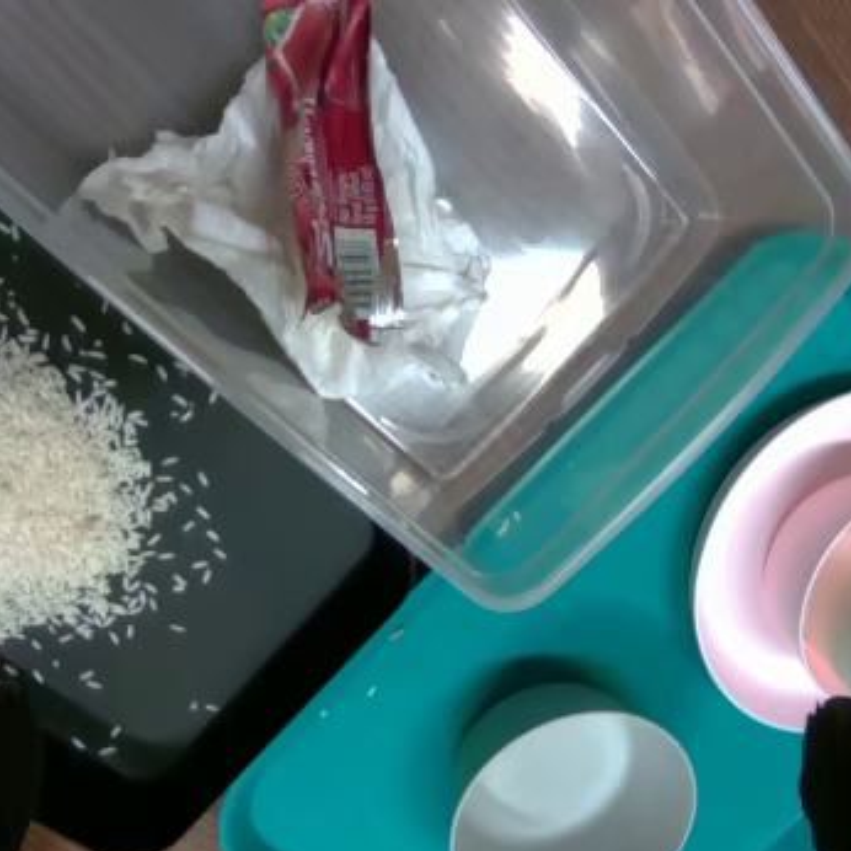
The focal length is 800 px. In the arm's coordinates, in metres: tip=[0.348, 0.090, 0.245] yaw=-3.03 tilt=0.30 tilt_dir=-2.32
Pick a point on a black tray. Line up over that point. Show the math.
Black tray: pixel (124, 800)
Going straight down, the gripper lands at: (292, 387)
Gap right in the picture ≈ -0.080 m
Gap up in the picture ≈ -0.192 m
Picture right, in the arm's axes = (cos(yaw), sin(yaw)) = (cos(-3.03), sin(-3.03)) = (-0.994, -0.111)
Picture up, in the arm's axes = (-sin(yaw), cos(yaw)) = (0.111, -0.994)
Move = gap right · picture right + gap up · picture up = -0.080 · (-0.994, -0.111) + (-0.192) · (0.111, -0.994) = (0.058, 0.200) m
New position = tip + move = (0.348, 0.090) + (0.058, 0.200) = (0.406, 0.290) m
Distance to move = √(0.058² + 0.200²) = 0.208 m
Lined up to begin with (within 0.02 m)? 0.208 ≥ 0.02, so no
